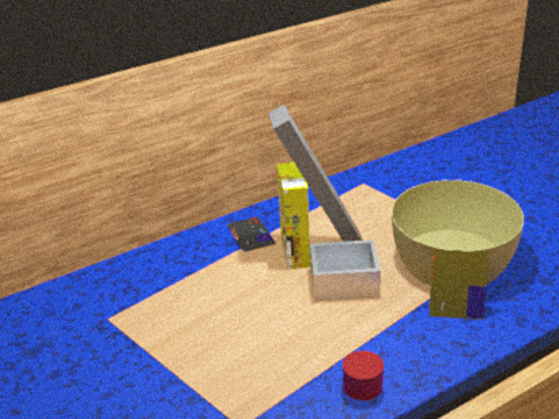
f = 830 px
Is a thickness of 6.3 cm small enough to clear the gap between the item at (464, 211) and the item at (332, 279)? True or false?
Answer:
False.
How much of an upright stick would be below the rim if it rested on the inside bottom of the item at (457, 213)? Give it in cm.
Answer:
About 7.9 cm.
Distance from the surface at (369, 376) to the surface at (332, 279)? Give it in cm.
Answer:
About 19.7 cm.
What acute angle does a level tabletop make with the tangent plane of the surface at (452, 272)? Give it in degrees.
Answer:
About 69 degrees.
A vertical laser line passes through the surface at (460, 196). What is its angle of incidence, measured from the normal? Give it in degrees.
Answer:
About 83 degrees.
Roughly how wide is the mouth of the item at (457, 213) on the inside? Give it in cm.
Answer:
About 18.7 cm.
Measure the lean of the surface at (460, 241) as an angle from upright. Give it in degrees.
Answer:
About 90 degrees.
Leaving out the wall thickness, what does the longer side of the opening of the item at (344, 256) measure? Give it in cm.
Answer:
About 8.1 cm.
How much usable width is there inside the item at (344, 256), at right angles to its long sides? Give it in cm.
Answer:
About 6.3 cm.
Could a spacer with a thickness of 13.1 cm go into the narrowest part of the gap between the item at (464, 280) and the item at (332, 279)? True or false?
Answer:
False.
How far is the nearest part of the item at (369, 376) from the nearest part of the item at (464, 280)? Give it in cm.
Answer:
About 14.0 cm.
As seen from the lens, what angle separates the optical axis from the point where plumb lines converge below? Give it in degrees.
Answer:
About 58 degrees.
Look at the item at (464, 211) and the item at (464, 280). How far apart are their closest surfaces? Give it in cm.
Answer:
About 0.8 cm.
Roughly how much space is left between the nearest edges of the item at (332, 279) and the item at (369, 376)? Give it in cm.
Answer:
About 14.9 cm.
